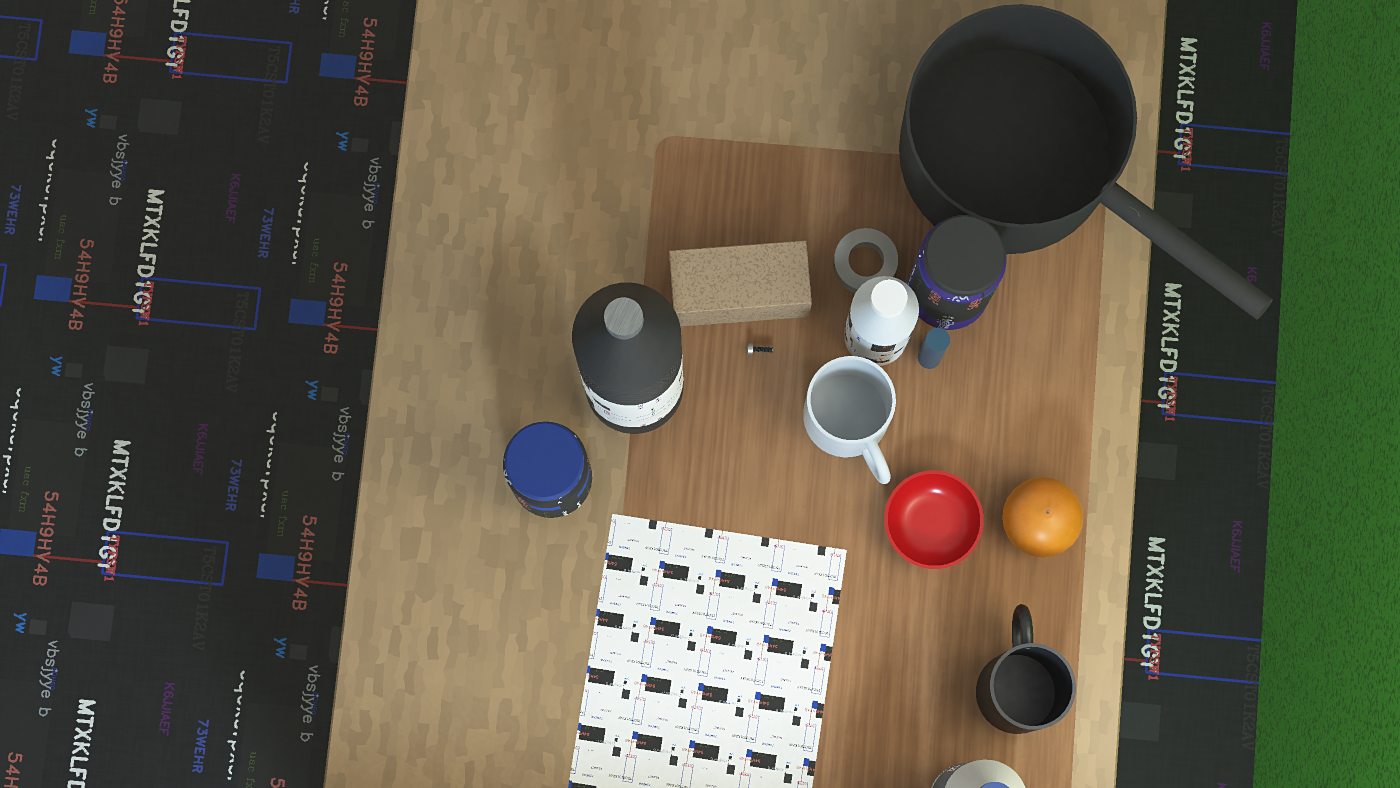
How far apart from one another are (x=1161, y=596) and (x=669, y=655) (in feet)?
3.481

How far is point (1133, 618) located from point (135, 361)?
1.282m

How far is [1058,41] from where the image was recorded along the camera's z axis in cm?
221.7

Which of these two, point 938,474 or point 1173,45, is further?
point 1173,45

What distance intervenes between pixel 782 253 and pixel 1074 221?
0.256 metres

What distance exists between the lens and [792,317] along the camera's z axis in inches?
87.71

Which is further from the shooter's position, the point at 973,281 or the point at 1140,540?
the point at 1140,540

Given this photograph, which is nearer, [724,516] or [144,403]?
[724,516]

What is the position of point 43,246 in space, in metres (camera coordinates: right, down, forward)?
(-0.829, -0.186, 3.135)

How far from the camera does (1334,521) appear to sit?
2736mm

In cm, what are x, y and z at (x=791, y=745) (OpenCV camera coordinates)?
(8.0, 30.7, 216.7)

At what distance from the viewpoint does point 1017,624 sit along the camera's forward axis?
214.8 cm

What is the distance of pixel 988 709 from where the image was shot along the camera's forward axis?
2.116m

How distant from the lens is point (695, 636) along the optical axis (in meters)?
2.183

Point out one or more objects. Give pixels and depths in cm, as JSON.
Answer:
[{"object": "bowl", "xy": [934, 519], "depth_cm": 219.7}, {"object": "jar", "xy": [957, 271], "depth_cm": 208.6}]

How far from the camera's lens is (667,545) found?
86.50 inches

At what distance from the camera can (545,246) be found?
2.243 m

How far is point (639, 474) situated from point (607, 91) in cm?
35.4
